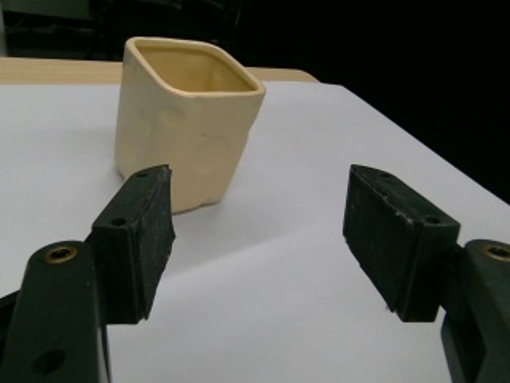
Q: Tell me the width of the cup at (179,125) in the real world. Give it in mm. Return JSON.
A: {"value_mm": 99}
Q: Estimate depth: the cup at (179,125). Give it in mm. Return JSON.
A: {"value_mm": 216}
